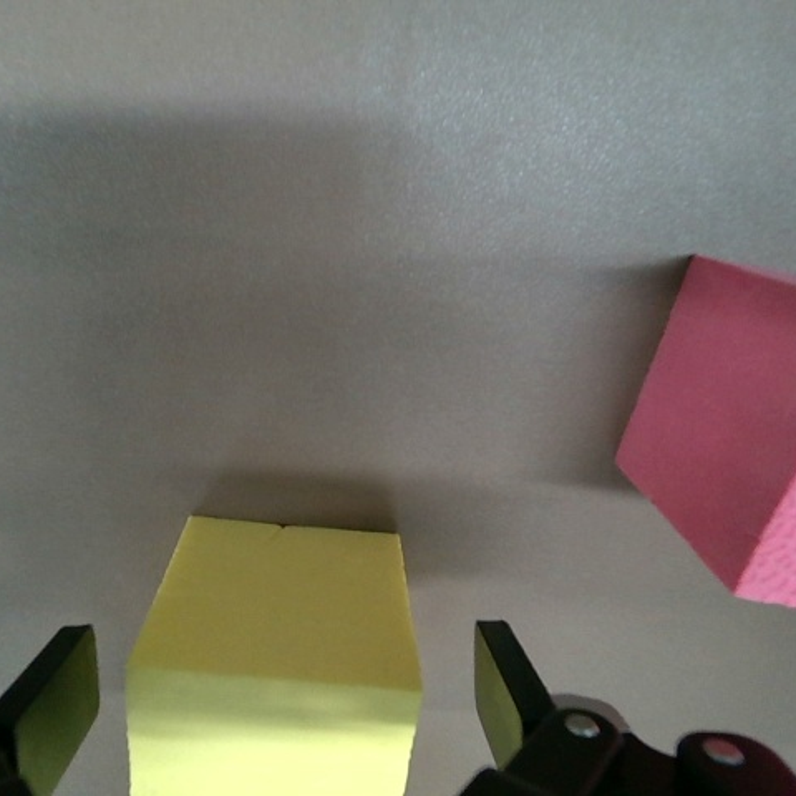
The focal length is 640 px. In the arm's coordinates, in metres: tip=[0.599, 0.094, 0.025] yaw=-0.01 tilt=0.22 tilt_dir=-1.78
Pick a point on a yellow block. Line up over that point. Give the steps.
Yellow block: pixel (276, 672)
Spot straight below the gripper: (286, 634)
Error right in the picture ≈ 0.000 m
Error up in the picture ≈ 0.013 m (as if seen from straight overhead; perspective puts the point's pixel below the landing spot)
Picture right, in the arm's axes = (cos(yaw), sin(yaw)) = (cos(-0.01), sin(-0.01)) = (1.000, -0.010)
Picture up, in the arm's axes = (-sin(yaw), cos(yaw)) = (0.010, 1.000)
Move = error right × picture right + error up × picture up = 0.000 × (1.000, -0.010) + 0.013 × (0.010, 1.000) = (0.000, 0.013) m
Target = tip + move = (0.599, 0.094) + (0.000, 0.013) = (0.599, 0.107) m
Distance to move = √(0.000² + 0.013²) = 0.013 m
Already lined up (within 0.02 m)? 0.013 < 0.02, so yes
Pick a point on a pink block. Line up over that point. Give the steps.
Pink block: pixel (740, 438)
Spot straight below the gripper: (286, 634)
Error right in the picture ≈ 0.096 m
Error up in the picture ≈ 0.059 m
Picture right, in the arm's axes = (cos(yaw), sin(yaw)) = (cos(-0.01), sin(-0.01)) = (1.000, -0.010)
Picture up, in the arm's axes = (-sin(yaw), cos(yaw)) = (0.010, 1.000)
Move = error right × picture right + error up × picture up = 0.096 × (1.000, -0.010) + 0.059 × (0.010, 1.000) = (0.097, 0.058) m
Target = tip + move = (0.599, 0.094) + (0.097, 0.058) = (0.696, 0.152) m
Distance to move = √(0.097² + 0.058²) = 0.113 m
Already lined up (within 0.02 m)? 0.113 ≥ 0.02, so no
